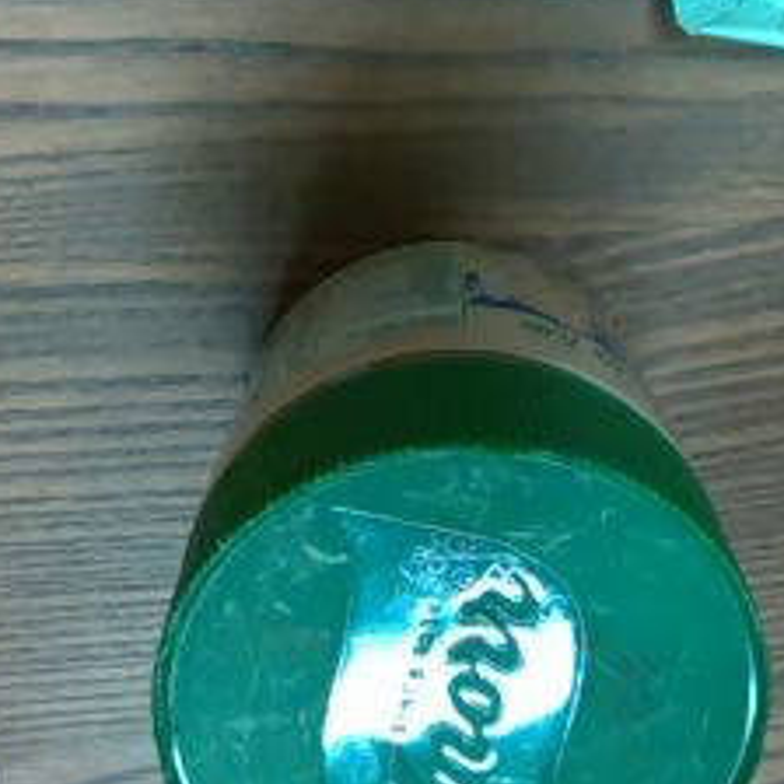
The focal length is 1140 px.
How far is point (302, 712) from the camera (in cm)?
11.6
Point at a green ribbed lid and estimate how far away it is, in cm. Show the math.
Location: (463, 684)
Endpoints: (162, 654), (761, 654)
Size in pixels = 761 - 162 = 599 px
True size ≈ 6.1 cm
Distance = focal length · true size / size in pixels = 1140 · 6.1 / 599 = 11.6 cm
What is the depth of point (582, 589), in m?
0.11
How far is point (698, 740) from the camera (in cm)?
12.0
